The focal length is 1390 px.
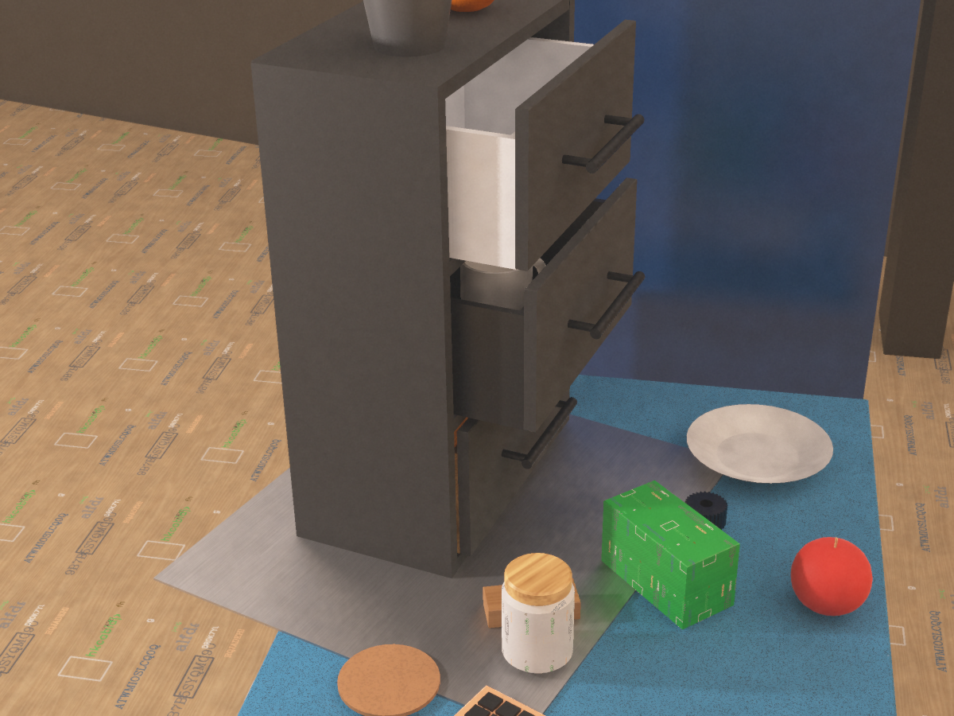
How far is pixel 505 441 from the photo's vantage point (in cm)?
140.9

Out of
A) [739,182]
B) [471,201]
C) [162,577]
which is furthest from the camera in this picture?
[739,182]

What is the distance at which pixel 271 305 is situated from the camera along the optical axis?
3969 mm

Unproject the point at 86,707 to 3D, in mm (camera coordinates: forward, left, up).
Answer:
(2566, 724, -647)

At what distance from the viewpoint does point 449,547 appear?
4.453ft

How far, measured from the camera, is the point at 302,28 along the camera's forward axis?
4.773 meters

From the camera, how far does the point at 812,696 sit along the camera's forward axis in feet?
4.030

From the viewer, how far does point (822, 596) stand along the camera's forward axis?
4.226 feet

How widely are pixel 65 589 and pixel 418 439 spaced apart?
1.796 meters

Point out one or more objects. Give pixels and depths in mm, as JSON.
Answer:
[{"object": "plate", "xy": [759, 443], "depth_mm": 1572}, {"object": "box", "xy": [669, 554], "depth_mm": 1285}]

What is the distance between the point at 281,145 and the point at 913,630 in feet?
6.426

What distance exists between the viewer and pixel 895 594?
110.85 inches

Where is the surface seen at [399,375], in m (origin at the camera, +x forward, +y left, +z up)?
(1.283, 0.072, -0.017)

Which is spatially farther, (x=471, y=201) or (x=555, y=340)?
(x=555, y=340)

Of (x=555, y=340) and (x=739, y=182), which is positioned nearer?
(x=555, y=340)

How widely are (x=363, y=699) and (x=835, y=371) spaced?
871 millimetres

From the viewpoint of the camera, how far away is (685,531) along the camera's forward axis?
1312 millimetres

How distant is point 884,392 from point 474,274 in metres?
2.431
